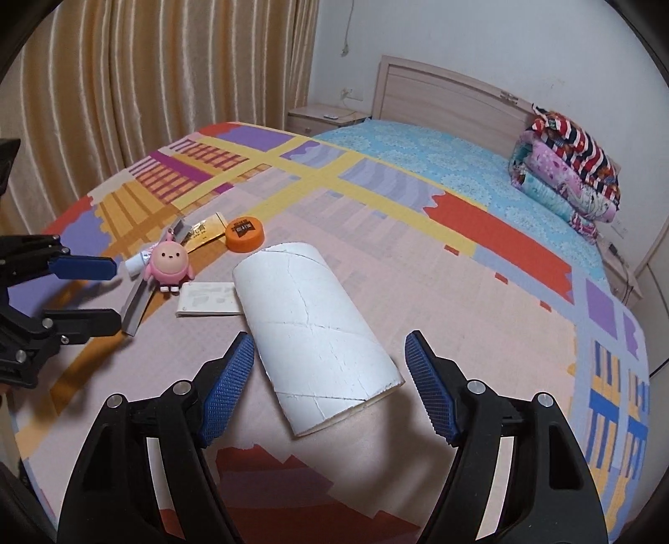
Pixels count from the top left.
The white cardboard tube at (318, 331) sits 0.113 meters from the camera.
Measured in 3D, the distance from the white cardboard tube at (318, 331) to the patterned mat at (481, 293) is 0.130 meters.
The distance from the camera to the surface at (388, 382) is 0.100 meters.
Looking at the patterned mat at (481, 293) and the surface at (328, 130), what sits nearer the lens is the patterned mat at (481, 293).
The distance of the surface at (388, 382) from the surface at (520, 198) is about 1.247 meters.
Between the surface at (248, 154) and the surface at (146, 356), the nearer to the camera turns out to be the surface at (146, 356).
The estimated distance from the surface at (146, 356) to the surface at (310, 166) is 0.248 meters.
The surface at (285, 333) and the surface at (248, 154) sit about 0.270 meters from each other.
